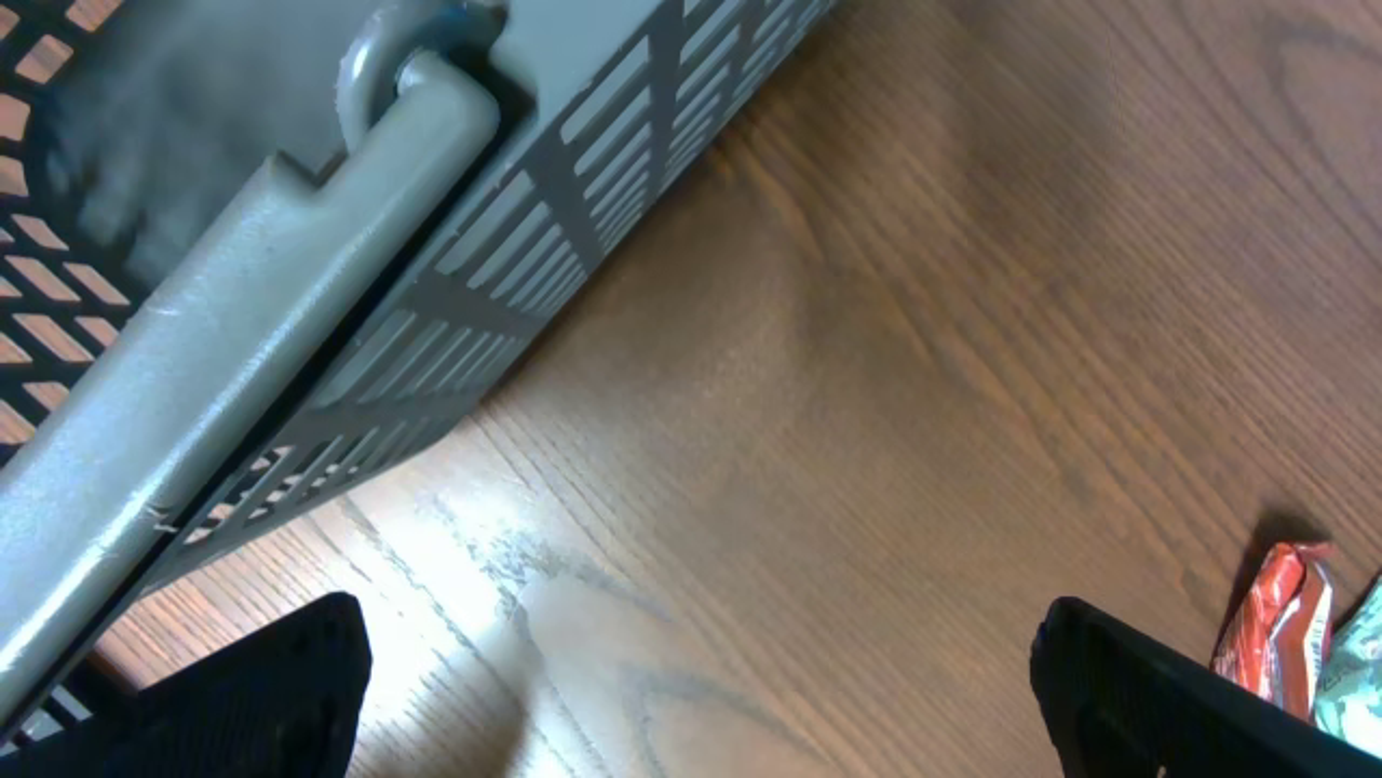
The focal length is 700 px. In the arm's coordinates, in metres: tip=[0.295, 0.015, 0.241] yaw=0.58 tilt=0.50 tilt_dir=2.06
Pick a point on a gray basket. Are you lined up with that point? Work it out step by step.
Gray basket: at (223, 370)
Going straight down, the gripper lands at: (667, 481)
Offset right in the picture ≈ -0.067 m
Offset up in the picture ≈ 0.037 m
Picture right, in the arm's axes = (cos(yaw), sin(yaw)) = (cos(0.58), sin(0.58)) = (0.836, 0.548)
Picture up, in the arm's axes = (-sin(yaw), cos(yaw)) = (-0.548, 0.836)
Move = offset right × picture right + offset up × picture up = -0.067 × (0.836, 0.548) + 0.037 × (-0.548, 0.836) = (-0.076, -0.006) m
Target = tip + move = (0.295, 0.015) + (-0.076, -0.006) = (0.219, 0.009) m
Length of the move = √((-0.076)² + (-0.006)²) = 0.076 m
Lined up (within 0.02 m)? 0.076 ≥ 0.02, so no
